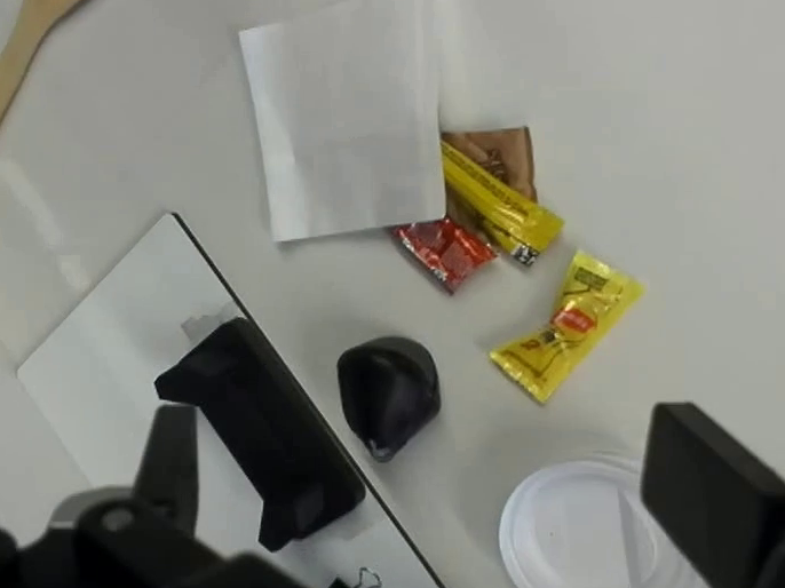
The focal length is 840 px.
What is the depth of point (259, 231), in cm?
50.3
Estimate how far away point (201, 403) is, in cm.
52.5
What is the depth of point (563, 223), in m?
0.415
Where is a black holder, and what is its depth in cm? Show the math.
Pixel: (270, 434)
Edge pixels: (197, 344), (324, 527)
Size in the image = sqrt((324 - 197)**2 + (527 - 344)**2) = 223 px
Actual size ~ 13.4 cm
Distance = focal length * actual size / size in the image = 840 * 13.4 / 223 = 50.5 cm
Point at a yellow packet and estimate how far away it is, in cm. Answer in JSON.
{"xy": [565, 325], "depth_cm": 42.0}
